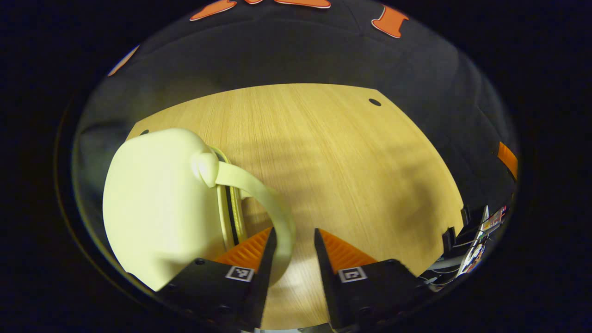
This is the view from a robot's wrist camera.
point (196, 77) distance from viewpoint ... 324 millimeters
